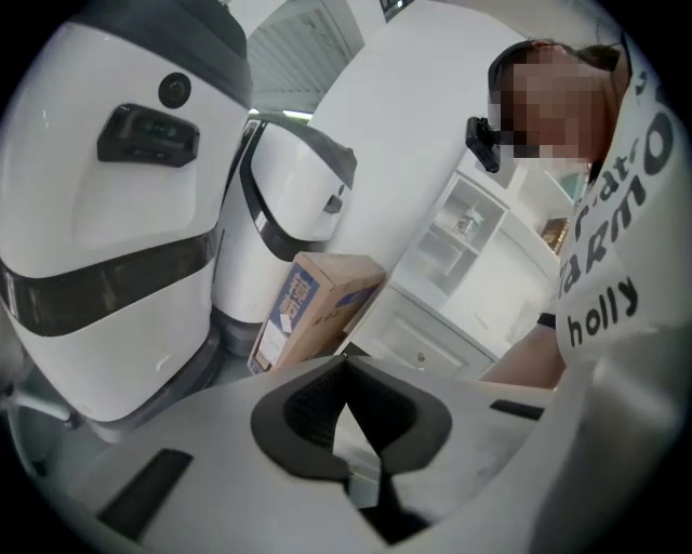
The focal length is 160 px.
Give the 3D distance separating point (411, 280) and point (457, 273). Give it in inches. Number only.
14.8
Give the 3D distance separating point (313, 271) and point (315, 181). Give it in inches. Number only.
12.9
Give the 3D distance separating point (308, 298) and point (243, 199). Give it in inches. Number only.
16.2
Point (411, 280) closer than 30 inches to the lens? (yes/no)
Yes
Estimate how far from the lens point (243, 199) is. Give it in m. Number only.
0.488
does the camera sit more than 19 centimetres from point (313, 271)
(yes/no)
Yes
